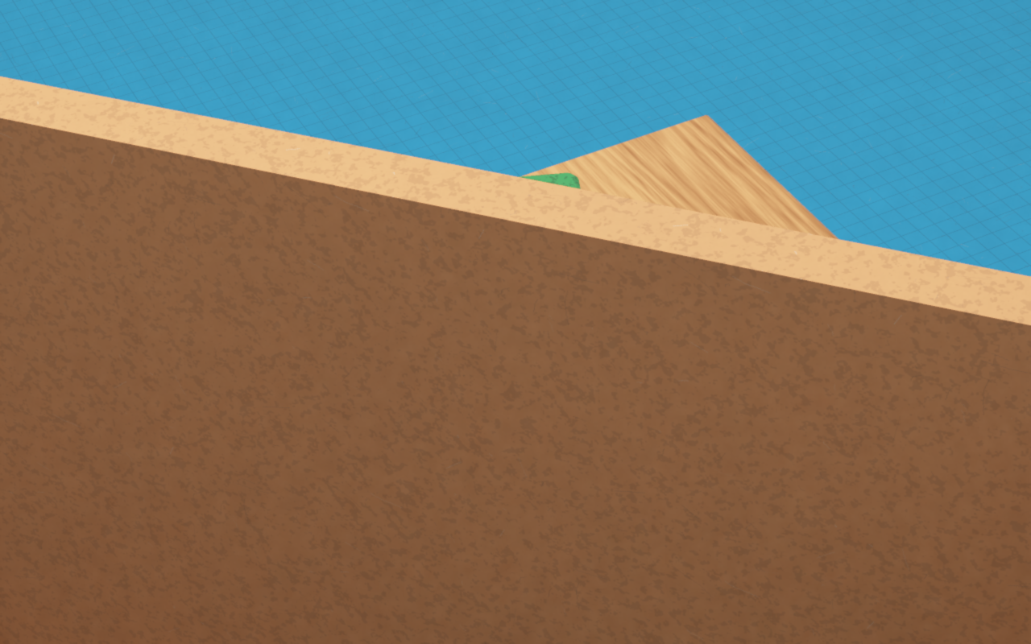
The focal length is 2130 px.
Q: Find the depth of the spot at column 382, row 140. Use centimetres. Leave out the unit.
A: 194.9
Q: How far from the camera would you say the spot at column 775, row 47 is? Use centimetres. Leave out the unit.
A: 203.9
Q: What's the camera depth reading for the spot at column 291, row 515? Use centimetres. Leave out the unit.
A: 35.2
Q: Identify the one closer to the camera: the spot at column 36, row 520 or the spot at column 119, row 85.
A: spot at column 36, row 520
